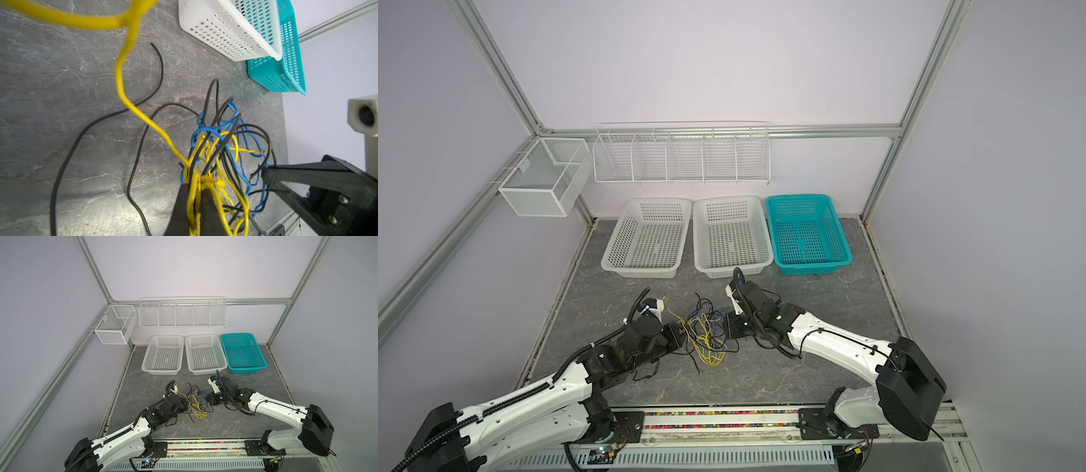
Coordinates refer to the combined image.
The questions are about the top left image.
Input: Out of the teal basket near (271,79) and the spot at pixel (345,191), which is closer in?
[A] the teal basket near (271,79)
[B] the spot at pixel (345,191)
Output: B
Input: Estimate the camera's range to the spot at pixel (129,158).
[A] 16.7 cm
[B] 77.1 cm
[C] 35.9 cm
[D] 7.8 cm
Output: A
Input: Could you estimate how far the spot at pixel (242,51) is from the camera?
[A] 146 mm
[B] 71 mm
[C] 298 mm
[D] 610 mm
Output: C
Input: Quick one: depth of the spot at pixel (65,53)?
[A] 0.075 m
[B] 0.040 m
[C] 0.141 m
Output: C
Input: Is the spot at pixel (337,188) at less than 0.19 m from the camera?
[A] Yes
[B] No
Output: A
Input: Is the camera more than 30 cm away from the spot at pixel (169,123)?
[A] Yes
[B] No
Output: B
